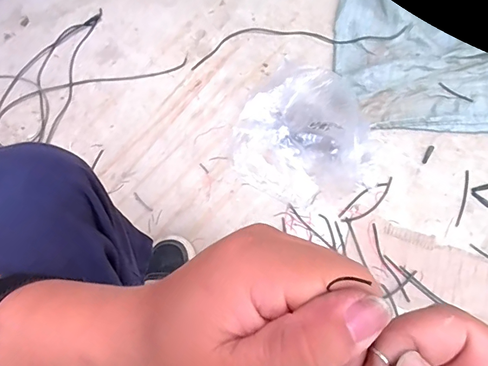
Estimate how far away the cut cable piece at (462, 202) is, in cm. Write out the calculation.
Edges: (468, 170), (457, 226)
Physical size ~ 10.7 cm
Size in the image = sqrt((468 - 457)**2 + (226 - 170)**2) = 57 px
Focal length ~ 400 px
Distance = focal length * physical size / size in the image = 400 * 10.7 / 57 = 75.1 cm
